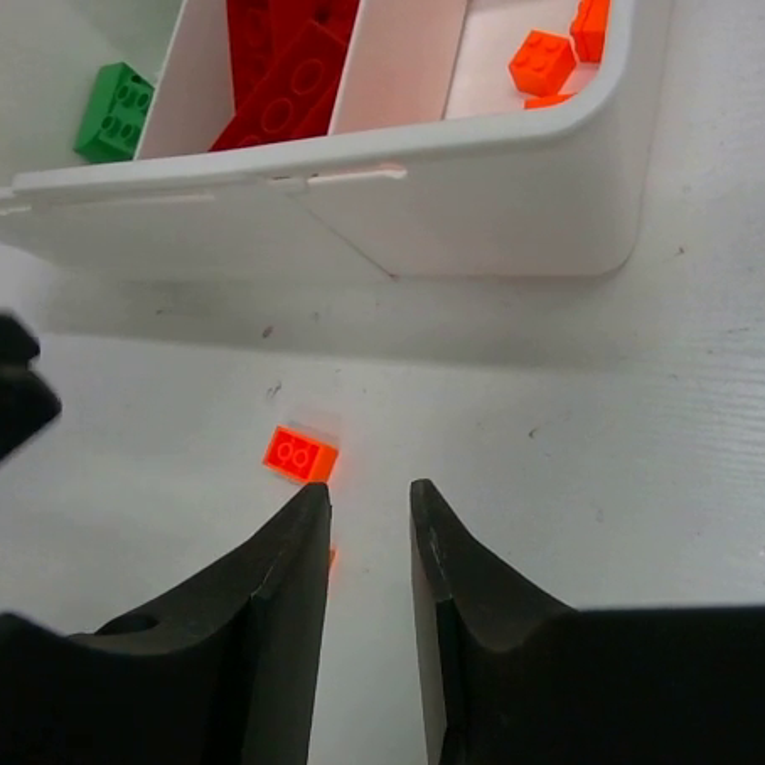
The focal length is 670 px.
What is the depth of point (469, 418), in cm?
22.6
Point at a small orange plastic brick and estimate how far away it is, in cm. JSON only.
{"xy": [545, 59], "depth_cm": 22.4}
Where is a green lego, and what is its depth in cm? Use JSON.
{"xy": [122, 96], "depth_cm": 31.2}
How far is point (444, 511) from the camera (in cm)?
12.4
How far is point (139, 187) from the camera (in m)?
0.198
